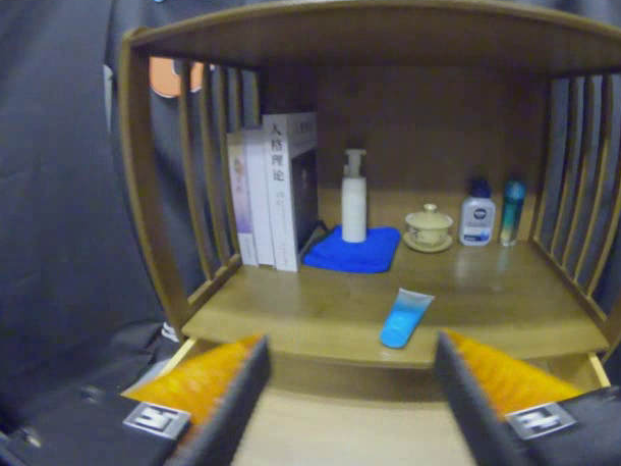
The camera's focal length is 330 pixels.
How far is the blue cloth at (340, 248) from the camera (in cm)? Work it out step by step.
Physical size ≈ 14.2 cm
Endpoints: (311, 247), (395, 251)
Apparent size = √((395 - 311)² + (251 - 247)²) = 84 px
Distance from the camera = focal length · physical size / apparent size = 330 · 14.2 / 84 = 55.8 cm
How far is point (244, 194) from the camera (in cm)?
46.9
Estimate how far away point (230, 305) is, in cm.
40.5
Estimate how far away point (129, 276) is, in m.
0.981
